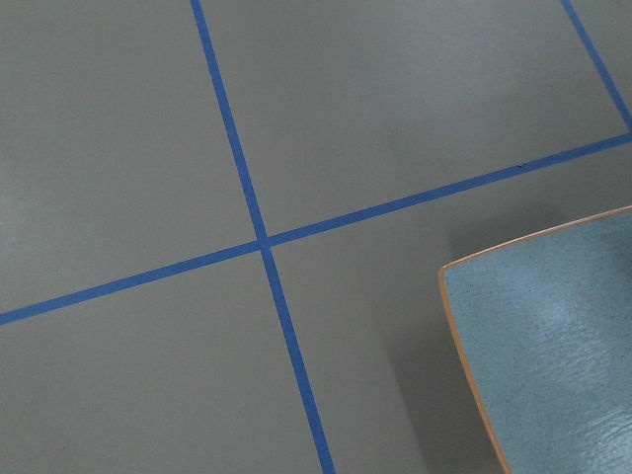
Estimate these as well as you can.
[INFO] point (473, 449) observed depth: 40 centimeters
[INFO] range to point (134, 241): 44 centimeters
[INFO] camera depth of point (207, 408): 40 centimeters
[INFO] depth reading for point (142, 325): 41 centimeters
